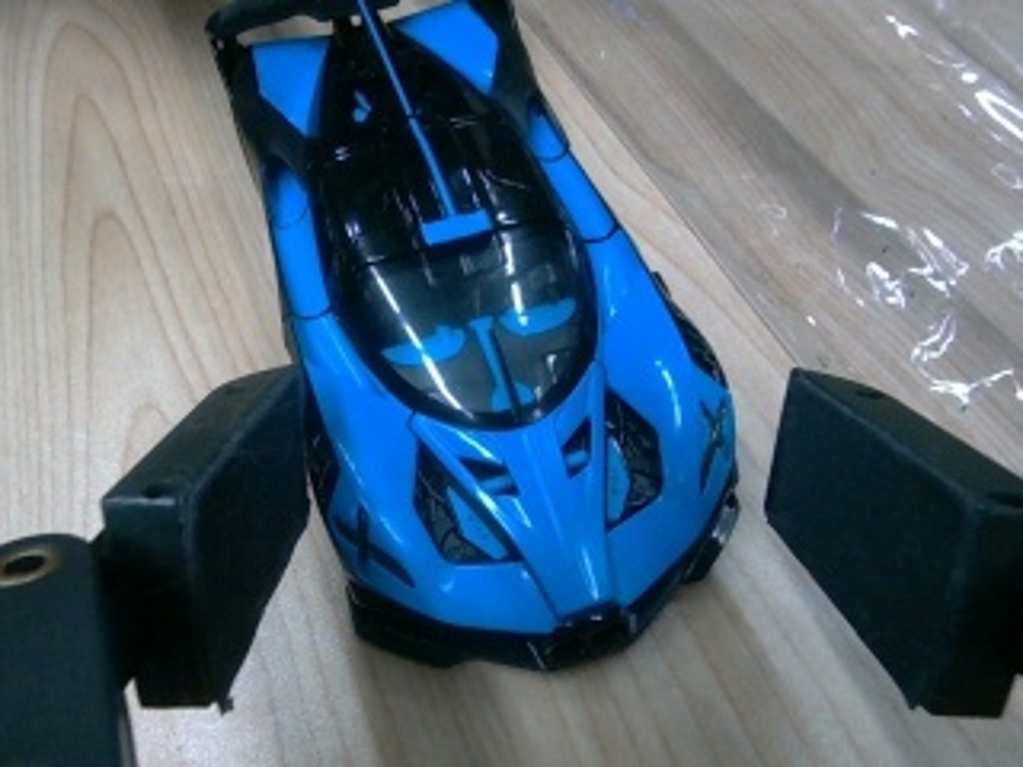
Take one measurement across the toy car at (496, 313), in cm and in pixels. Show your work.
Real span ~ 5.8 cm
Endpoints: (299, 357), (654, 278)
Span in the image = sqrt((654 - 299)**2 + (357 - 278)**2) = 364 px
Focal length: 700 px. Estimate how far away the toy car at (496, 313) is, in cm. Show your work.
Depth = focal length * real span / span in the image = 700 * 5.8 / 364 = 11.2 cm
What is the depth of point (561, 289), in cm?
9.9
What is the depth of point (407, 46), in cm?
13.6
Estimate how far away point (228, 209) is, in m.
0.166
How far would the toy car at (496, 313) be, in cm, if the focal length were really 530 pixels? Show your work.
Depth = focal length * real span / span in the image = 530 * 5.8 / 364 = 8.4 cm
